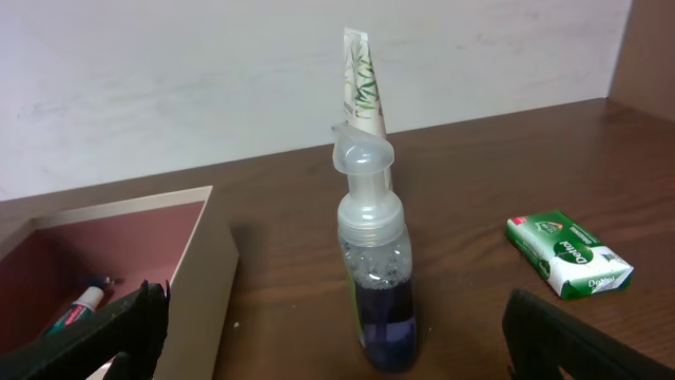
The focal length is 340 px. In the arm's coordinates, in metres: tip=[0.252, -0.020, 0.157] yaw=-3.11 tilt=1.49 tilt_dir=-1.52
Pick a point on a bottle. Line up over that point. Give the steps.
Bottle: at (371, 223)
Where the gripper would land: below the image
Gap right in the image ≈ 0.013 m
Gap up in the image ≈ 0.095 m
Image right, in the arm's axes = (cos(yaw), sin(yaw)) = (cos(-3.11), sin(-3.11)) = (-1.000, -0.032)
Image up, in the arm's axes = (-sin(yaw), cos(yaw)) = (0.032, -1.000)
Move = gap right · image right + gap up · image up = 0.013 · (-1.000, -0.032) + 0.095 · (0.032, -1.000) = (-0.010, -0.095) m
Target = tip + move = (0.252, -0.020) + (-0.010, -0.095) = (0.242, -0.115) m
Distance to move = √((-0.010)² + (-0.095)²) = 0.096 m
Lined up before the move (within 0.02 m)? 0.096 ≥ 0.02, so no
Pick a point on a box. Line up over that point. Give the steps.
Box: at (155, 238)
Where the gripper would land: below the image
Gap right in the image ≈ -0.208 m
Gap up in the image ≈ 0.213 m
Image right, in the arm's axes = (cos(yaw), sin(yaw)) = (cos(-3.11), sin(-3.11)) = (-1.000, -0.032)
Image up, in the arm's axes = (-sin(yaw), cos(yaw)) = (0.032, -1.000)
Move = gap right · image right + gap up · image up = -0.208 · (-1.000, -0.032) + 0.213 · (0.032, -1.000) = (0.215, -0.206) m
Target = tip + move = (0.252, -0.020) + (0.215, -0.206) = (0.467, -0.226) m
Distance to move = √(0.215² + (-0.206)²) = 0.298 m
Lined up before the move (within 0.02 m)? 0.298 ≥ 0.02, so no
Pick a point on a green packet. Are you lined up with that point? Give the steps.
Green packet: at (582, 268)
Where the gripper would land: below the image
Gap right in the image ≈ 0.174 m
Gap up in the image ≈ 0.143 m
Image right, in the arm's axes = (cos(yaw), sin(yaw)) = (cos(-3.11), sin(-3.11)) = (-1.000, -0.032)
Image up, in the arm's axes = (-sin(yaw), cos(yaw)) = (0.032, -1.000)
Move = gap right · image right + gap up · image up = 0.174 · (-1.000, -0.032) + 0.143 · (0.032, -1.000) = (-0.169, -0.149) m
Target = tip + move = (0.252, -0.020) + (-0.169, -0.149) = (0.083, -0.169) m
Distance to move = √((-0.169)² + (-0.149)²) = 0.225 m
Lined up (within 0.02 m)? 0.225 ≥ 0.02, so no
